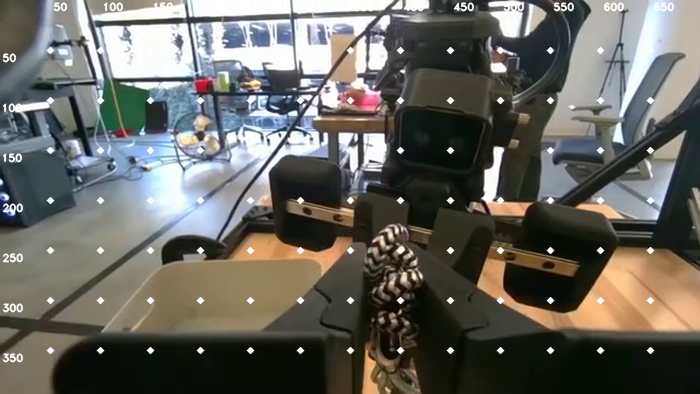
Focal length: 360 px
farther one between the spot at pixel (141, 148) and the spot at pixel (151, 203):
The spot at pixel (141, 148).
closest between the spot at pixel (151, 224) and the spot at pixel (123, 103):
The spot at pixel (151, 224).
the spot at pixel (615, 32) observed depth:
11 ft.
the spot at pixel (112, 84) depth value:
12 ft.
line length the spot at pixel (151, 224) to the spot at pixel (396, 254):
10 ft.
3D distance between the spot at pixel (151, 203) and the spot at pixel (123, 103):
5 ft.
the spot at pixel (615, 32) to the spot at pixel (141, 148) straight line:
16 ft.
